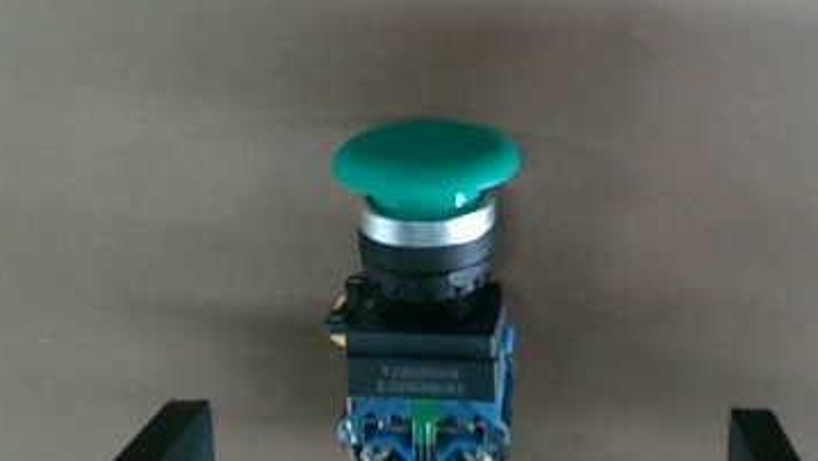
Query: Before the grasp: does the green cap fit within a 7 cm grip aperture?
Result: Yes.
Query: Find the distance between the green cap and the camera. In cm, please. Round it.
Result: 18 cm.
